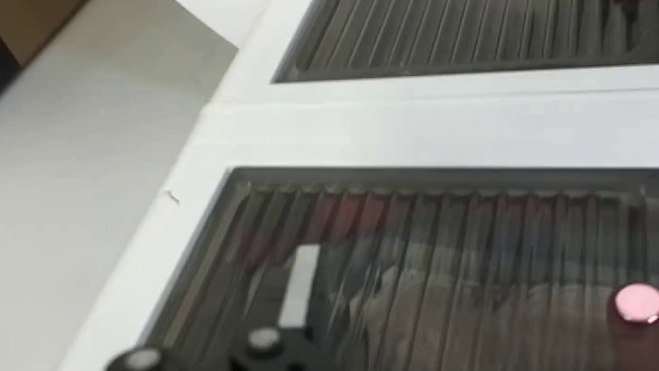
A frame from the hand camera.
Along the viewing direction, how far away is the brown handle seen at (x=649, y=369), in metres? -> 0.200 m.
What is the distance between the camera and the spot at pixel (x=562, y=32), in metres? -> 0.329 m.
Compare the depth of the spot at pixel (x=403, y=321) and the spot at pixel (x=440, y=159). Which is farther? -> The spot at pixel (x=440, y=159).
Can you tell how far the spot at pixel (x=34, y=326) is from the camera, in metres? -> 0.755 m.
closest to cam between the spot at pixel (x=394, y=211) and the spot at pixel (x=343, y=100)? -> The spot at pixel (x=394, y=211).
Estimate the distance from the camera to the spot at pixel (x=73, y=158). [metres] -> 0.953 m.
Now find how far the brown handle seen at (x=649, y=369) is from the spot at pixel (x=73, y=158). [metres] -> 0.880 m.
